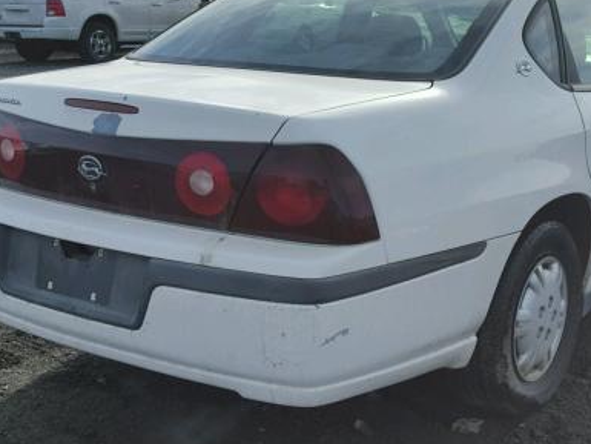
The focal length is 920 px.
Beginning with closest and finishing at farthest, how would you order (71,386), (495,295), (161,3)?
(495,295), (71,386), (161,3)

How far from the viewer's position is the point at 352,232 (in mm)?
2338

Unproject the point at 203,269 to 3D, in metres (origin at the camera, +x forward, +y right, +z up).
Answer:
(2.38, -0.24, -0.12)

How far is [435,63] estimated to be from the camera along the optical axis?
9.47 feet

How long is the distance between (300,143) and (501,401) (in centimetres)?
119

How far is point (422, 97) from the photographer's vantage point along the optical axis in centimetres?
263

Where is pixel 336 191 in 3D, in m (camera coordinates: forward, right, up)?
(2.32, 0.10, 0.08)

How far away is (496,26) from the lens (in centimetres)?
301

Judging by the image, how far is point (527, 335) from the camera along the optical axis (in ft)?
9.87

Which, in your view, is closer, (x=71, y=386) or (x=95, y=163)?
(x=95, y=163)

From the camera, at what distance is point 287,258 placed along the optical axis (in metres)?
2.32

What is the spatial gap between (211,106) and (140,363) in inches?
28.9

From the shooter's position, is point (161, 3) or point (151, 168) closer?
point (151, 168)

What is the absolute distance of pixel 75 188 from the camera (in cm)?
270

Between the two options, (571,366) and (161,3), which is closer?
(571,366)

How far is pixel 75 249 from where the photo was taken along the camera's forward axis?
267 cm

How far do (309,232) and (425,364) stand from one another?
56 cm

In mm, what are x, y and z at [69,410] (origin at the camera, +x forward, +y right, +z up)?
(3214, -769, -644)

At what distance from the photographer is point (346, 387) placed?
7.90 ft

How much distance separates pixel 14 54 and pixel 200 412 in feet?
52.6

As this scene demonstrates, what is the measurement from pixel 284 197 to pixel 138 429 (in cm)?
115

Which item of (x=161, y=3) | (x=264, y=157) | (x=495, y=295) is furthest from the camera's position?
(x=161, y=3)

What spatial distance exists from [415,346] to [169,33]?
184cm
